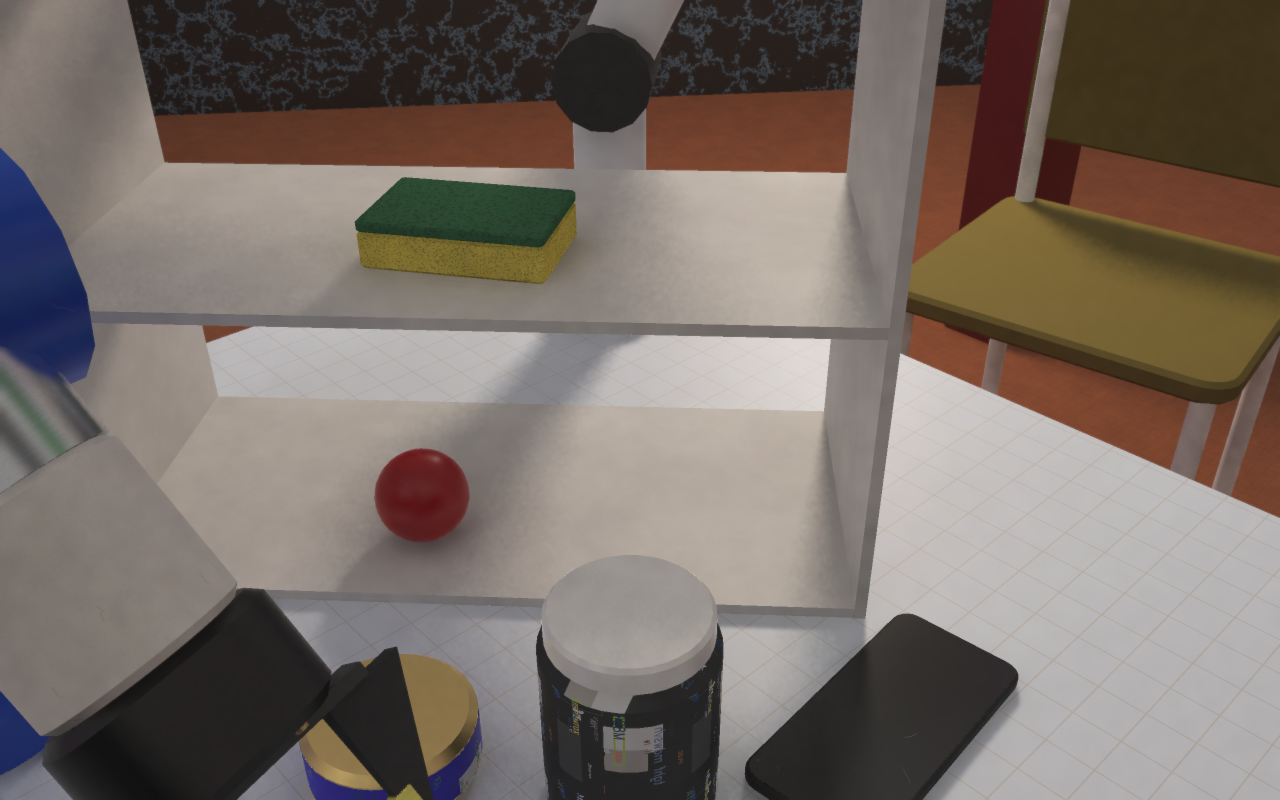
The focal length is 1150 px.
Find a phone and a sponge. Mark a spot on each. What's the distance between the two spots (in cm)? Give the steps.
Phone: at (885, 719), depth ≈ 58.2 cm
Sponge: at (468, 230), depth ≈ 59.4 cm
Offset across the image ≈ 32.6 cm
Depth offset = 59.4 − 58.2 = 1.2 cm
Straight-line distance = √(offset across the image² + depth offset²) = √(32.6² + 1.2²) = 32.6 cm
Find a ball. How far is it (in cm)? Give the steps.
Location: (421, 495)
Edge pixels: (374, 495), (468, 495)
Size in the image = 468 − 374 = 94 px
Real size ≈ 5.5 cm
Distance = focal length × real size / size in the image = 1150 × 5.5 / 94 = 67.3 cm
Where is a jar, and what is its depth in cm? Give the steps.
Location: (630, 683)
Edge pixels: (538, 677), (721, 677)
Size in the image = 721 − 538 = 183 px
Real size ≈ 7.8 cm
Distance = focal length × real size / size in the image = 1150 × 7.8 / 183 = 49.0 cm
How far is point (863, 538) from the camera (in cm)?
62.7
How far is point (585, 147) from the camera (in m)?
0.910
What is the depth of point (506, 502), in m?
0.741
